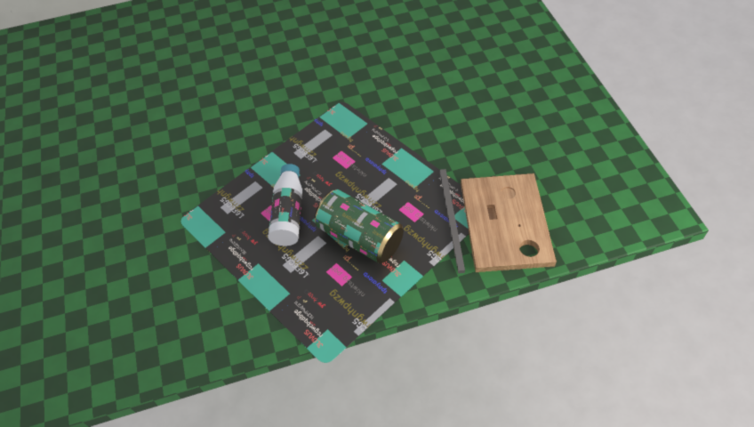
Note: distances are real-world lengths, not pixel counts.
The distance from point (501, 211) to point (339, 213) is 9.9 inches.
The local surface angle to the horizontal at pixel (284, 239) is 90°.
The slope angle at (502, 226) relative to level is 0°.
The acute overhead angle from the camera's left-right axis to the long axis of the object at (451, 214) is 85°.
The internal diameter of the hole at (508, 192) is 0.9 inches.
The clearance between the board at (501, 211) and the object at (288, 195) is 10.0 inches.
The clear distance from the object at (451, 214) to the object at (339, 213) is 3.0 inches.
